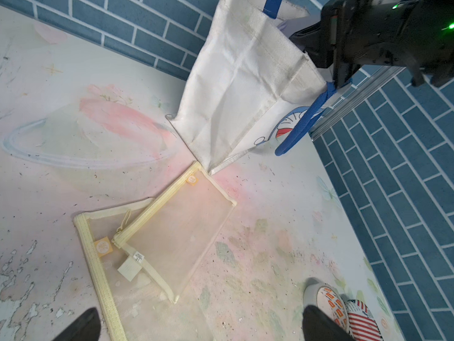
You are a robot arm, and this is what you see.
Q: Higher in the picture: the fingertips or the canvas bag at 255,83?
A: the canvas bag at 255,83
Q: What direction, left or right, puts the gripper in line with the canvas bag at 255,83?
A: right
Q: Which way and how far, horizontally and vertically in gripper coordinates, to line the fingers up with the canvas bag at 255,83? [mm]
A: 83 to the right / 84 up
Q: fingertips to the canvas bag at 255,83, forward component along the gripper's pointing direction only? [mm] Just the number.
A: 290
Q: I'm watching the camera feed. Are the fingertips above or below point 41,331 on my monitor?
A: above
